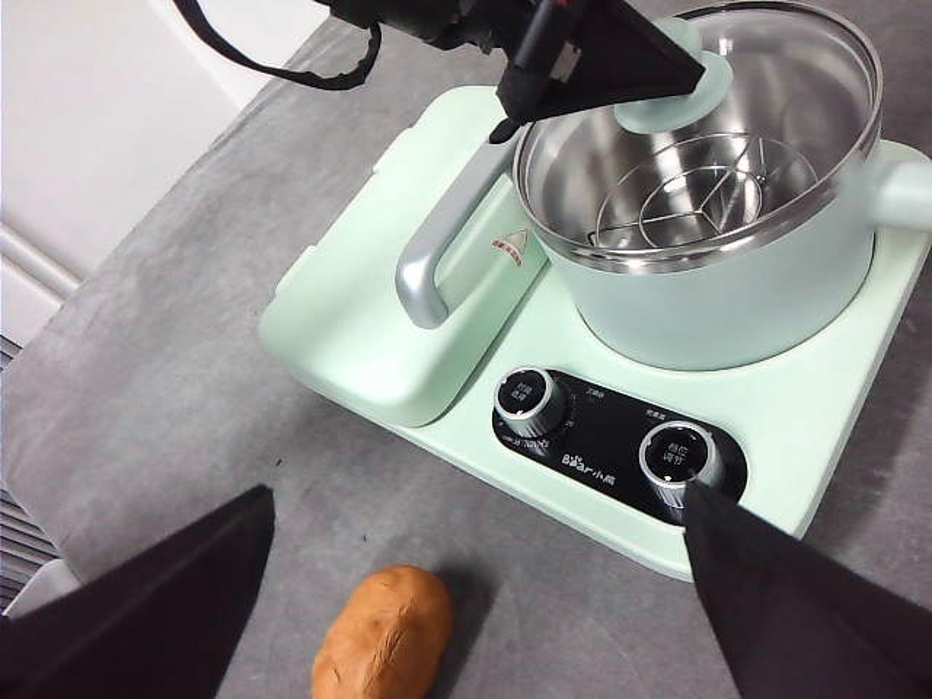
> In the picture, if the potato slid a little to the right, would the sideways gap between the potato and the knob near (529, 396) widen?
no
> Sweeping a sheet leftward across the whole view, which ends up covered last: the knob or the potato?
the potato
> To crop the potato out of the photo while keeping the knob, which edge should you trim from: top or bottom?
bottom
